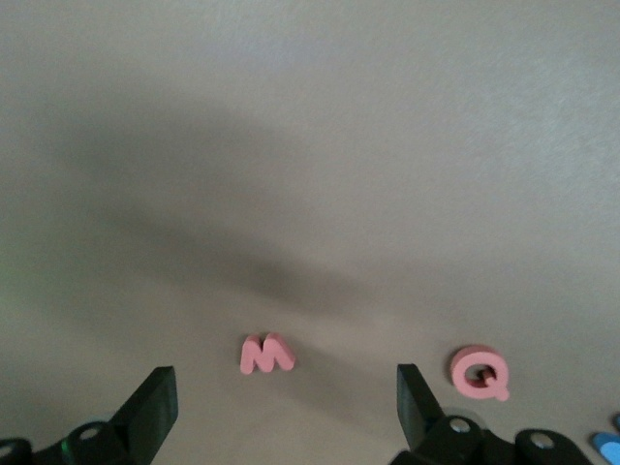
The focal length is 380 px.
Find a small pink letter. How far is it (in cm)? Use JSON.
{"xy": [491, 385], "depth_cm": 22.4}
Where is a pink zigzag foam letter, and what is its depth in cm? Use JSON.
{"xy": [274, 351], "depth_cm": 24.0}
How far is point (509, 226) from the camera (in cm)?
20.7
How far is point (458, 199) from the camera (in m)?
0.208
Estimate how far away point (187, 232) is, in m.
0.236
